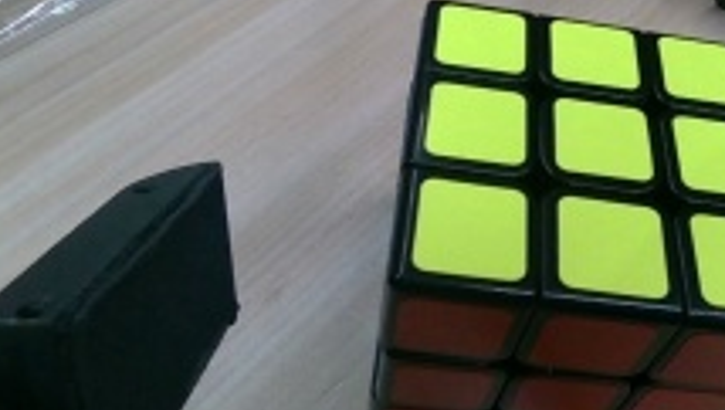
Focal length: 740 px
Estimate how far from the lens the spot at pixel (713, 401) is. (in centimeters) Maybe 9.5 cm.
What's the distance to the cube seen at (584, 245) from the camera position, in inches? Somewhere near 3.3 in.
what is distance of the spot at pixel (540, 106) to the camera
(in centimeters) Somewhere near 9.7 cm.
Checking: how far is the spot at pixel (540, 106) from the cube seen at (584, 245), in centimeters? About 2.2 cm apart.
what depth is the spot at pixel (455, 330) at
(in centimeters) Approximately 8.7 cm.
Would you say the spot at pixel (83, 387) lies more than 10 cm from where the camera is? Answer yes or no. No.
